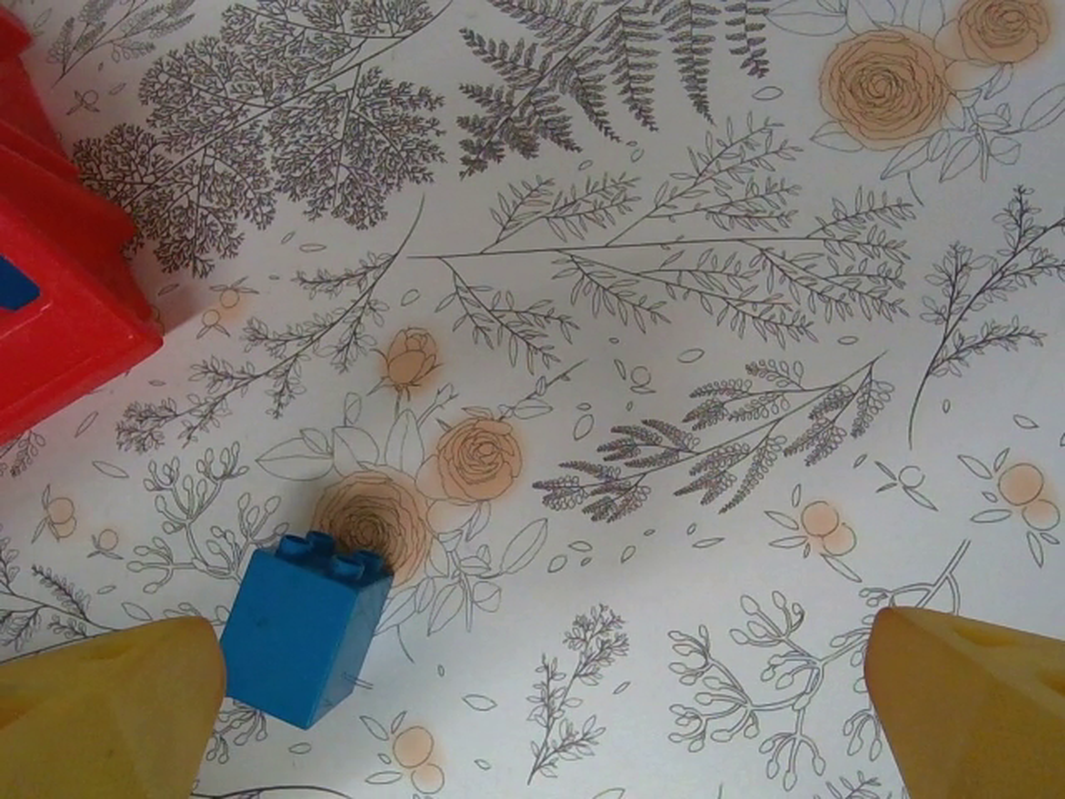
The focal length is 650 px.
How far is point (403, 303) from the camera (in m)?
0.213
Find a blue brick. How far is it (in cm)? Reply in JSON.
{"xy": [308, 633], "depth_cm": 17.1}
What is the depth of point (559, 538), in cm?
19.8
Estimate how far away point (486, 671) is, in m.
0.195
